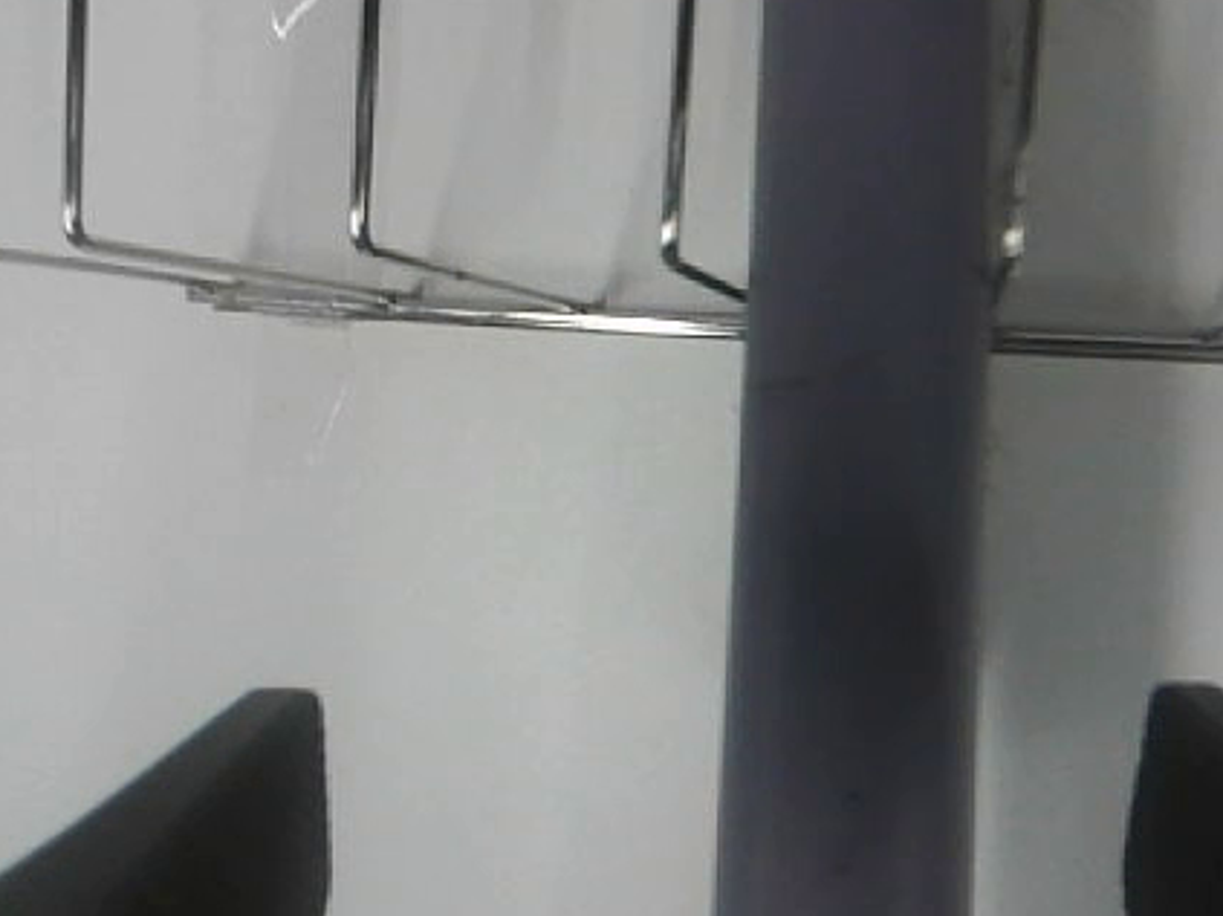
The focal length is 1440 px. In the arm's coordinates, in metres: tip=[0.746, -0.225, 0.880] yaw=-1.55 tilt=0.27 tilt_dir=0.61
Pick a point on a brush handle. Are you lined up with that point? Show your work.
Brush handle: pixel (865, 495)
Where the gripper would land: (779, 636)
Gap right in the image ≈ 0.009 m
Gap up in the image ≈ 0.016 m
Image right, in the arm's axes = (cos(yaw), sin(yaw)) = (cos(-1.55), sin(-1.55)) = (0.021, -1.000)
Image up, in the arm's axes = (-sin(yaw), cos(yaw)) = (1.000, 0.021)
Move = gap right × image right + gap up × image up = 0.009 × (0.021, -1.000) + 0.016 × (1.000, 0.021) = (0.016, -0.009) m
Target = tip + move = (0.746, -0.225) + (0.016, -0.009) = (0.762, -0.234) m
Distance to move = √(0.016² + (-0.009)²) = 0.018 m
Lined up (within 0.02 m)? 0.018 < 0.02, so yes
